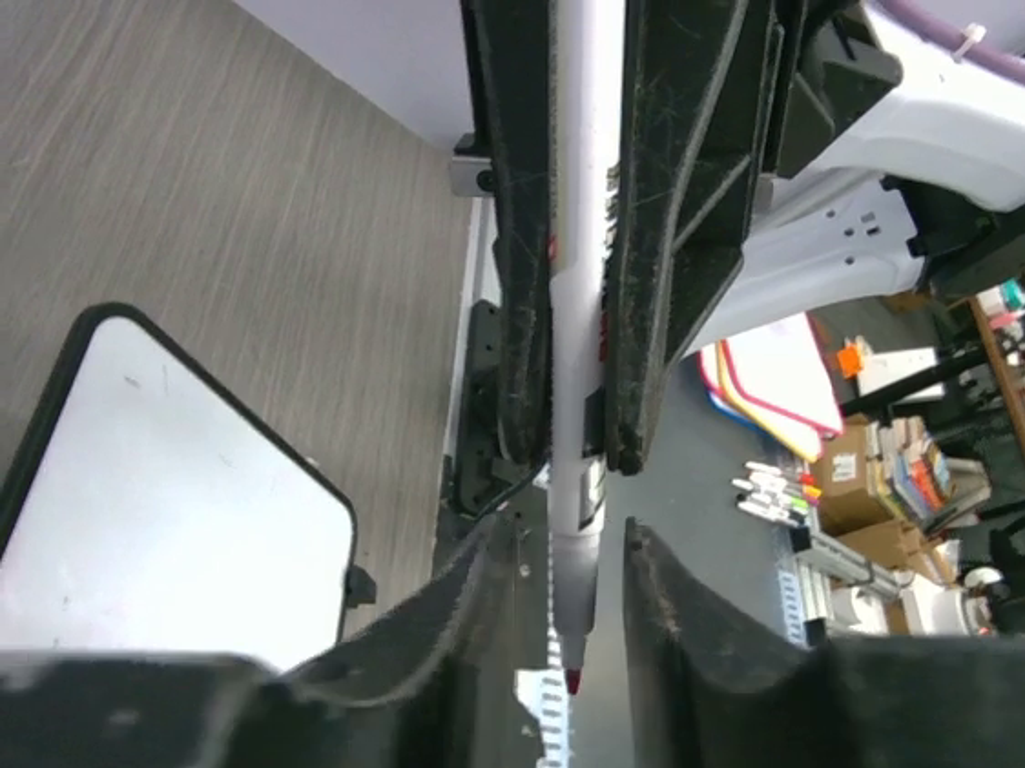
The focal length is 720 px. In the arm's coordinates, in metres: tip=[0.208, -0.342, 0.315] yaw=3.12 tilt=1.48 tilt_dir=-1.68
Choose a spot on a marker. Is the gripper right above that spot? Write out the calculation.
Marker: pixel (590, 26)
Where the gripper would land: (142, 735)
Gap right in the picture ≈ -0.054 m (measured parallel to the ground, though from here the point appears right of the landing spot)
Gap up in the picture ≈ 0.038 m
Picture right, in the arm's axes = (cos(yaw), sin(yaw)) = (cos(3.12), sin(3.12)) = (-1.000, 0.022)
Picture up, in the arm's axes = (-sin(yaw), cos(yaw)) = (-0.022, -1.000)
Move = gap right × picture right + gap up × picture up = -0.054 × (-1.000, 0.022) + 0.038 × (-0.022, -1.000) = (0.053, -0.039) m
Goal = tip + move = (0.208, -0.342) + (0.053, -0.039) = (0.261, -0.381) m
Length of the move = √(0.053² + (-0.039)²) = 0.066 m
Lined up (within 0.02 m)? 0.066 ≥ 0.02, so no
